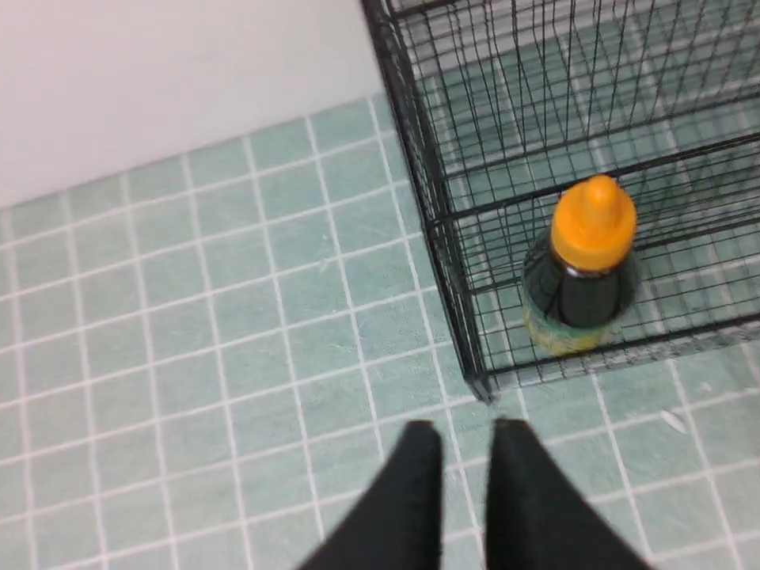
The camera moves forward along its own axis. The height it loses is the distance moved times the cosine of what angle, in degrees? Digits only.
22

